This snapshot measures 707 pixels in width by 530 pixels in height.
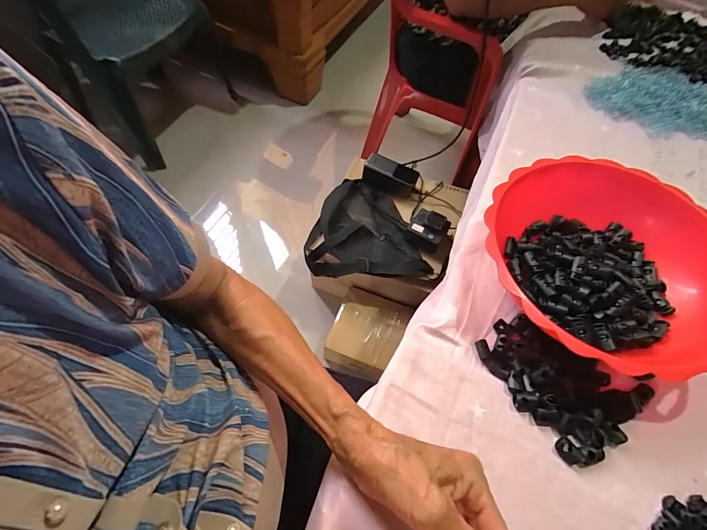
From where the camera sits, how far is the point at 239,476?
266 millimetres

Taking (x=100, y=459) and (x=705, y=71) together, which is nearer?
(x=100, y=459)

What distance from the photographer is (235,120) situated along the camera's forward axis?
4.704 ft

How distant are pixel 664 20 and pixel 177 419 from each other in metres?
1.184

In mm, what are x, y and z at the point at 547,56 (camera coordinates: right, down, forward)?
(375, -403, 666)

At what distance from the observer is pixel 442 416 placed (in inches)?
12.44

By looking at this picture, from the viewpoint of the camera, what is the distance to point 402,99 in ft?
3.149

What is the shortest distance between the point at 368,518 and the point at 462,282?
0.247 m

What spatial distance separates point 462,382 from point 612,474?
0.144m

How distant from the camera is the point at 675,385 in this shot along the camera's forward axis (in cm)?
34.4

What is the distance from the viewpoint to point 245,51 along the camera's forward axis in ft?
3.883

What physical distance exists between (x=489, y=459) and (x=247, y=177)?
1690mm

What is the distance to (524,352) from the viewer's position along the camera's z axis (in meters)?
0.351

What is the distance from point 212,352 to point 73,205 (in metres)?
0.200

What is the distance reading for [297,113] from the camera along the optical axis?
133.3 centimetres

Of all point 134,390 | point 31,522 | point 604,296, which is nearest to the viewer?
point 31,522

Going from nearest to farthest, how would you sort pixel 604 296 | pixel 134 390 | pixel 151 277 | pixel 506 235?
1. pixel 134 390
2. pixel 151 277
3. pixel 604 296
4. pixel 506 235

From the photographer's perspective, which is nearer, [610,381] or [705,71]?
[610,381]

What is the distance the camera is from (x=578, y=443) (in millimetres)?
308

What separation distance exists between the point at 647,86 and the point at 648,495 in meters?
0.645

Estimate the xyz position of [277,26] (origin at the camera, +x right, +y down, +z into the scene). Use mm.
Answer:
(-229, -720, 1041)

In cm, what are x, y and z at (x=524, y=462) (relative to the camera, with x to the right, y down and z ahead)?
(15.0, 17.4, 30.2)

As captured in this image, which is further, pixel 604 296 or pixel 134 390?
pixel 604 296
